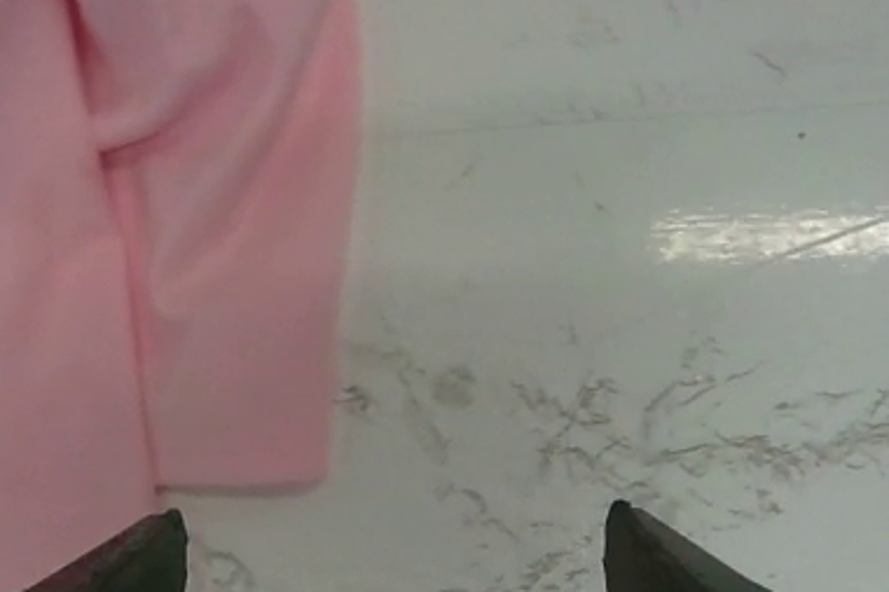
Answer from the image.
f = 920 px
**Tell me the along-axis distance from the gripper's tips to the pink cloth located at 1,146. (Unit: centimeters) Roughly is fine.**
19 centimeters.

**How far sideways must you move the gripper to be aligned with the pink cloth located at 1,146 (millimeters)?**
Left by 137 millimeters.

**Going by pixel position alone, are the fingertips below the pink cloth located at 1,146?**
Yes.

